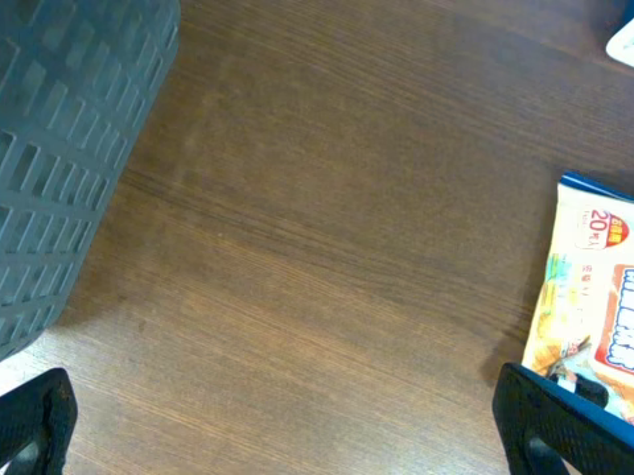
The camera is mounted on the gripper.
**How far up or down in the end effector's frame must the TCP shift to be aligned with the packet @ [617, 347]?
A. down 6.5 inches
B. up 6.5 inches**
A.

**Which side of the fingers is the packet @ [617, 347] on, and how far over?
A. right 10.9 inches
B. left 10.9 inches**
A.

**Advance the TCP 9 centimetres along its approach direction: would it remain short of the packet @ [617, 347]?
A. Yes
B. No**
A.

